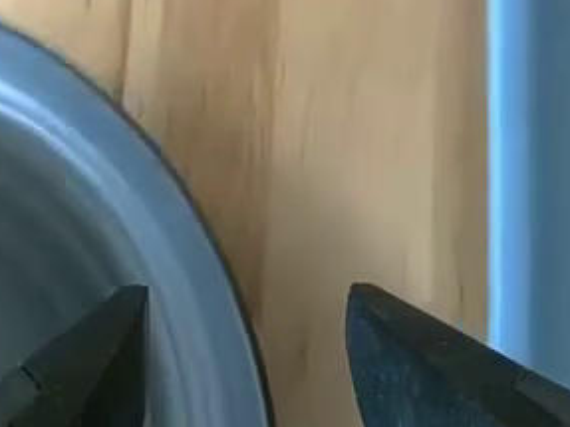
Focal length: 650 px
Query: How much further from the camera does pixel 44,205 appear to be than pixel 251,368, in centimetres?
Result: 2.4 centimeters
Query: Which sits further from the lens, pixel 420,410 or pixel 382,2?
Result: Pixel 382,2
Query: Nearer to camera: pixel 54,265, or pixel 92,392?
Result: Pixel 92,392
Query: What's the range from the camera to pixel 451,243, in centimetres?
Result: 17.8 centimeters
